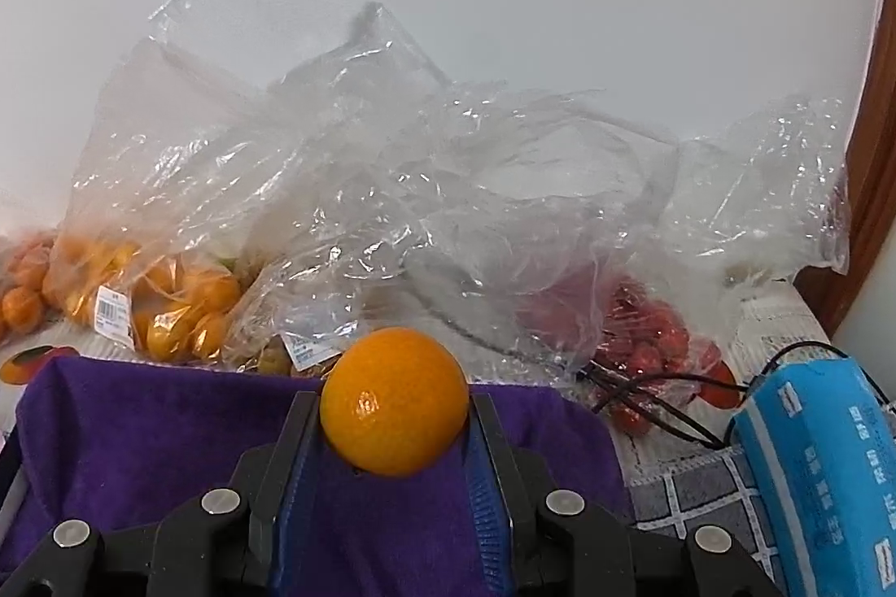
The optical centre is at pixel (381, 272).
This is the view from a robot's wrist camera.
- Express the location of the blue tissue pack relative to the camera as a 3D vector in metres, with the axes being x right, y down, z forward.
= (0.210, 0.099, 0.180)
